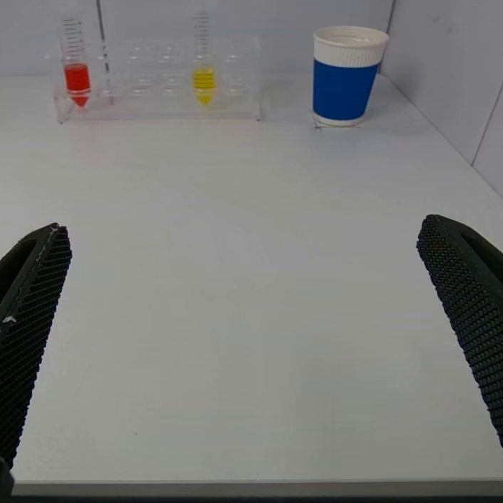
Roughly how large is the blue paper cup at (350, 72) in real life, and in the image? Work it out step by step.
Physical size ~ 11.1 cm
Endpoints: (349, 125), (351, 26)
Apparent size = sqrt((351 - 349)**2 + (125 - 26)**2) = 99 px
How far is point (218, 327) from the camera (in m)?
0.284
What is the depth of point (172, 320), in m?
0.288
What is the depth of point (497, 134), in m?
0.404
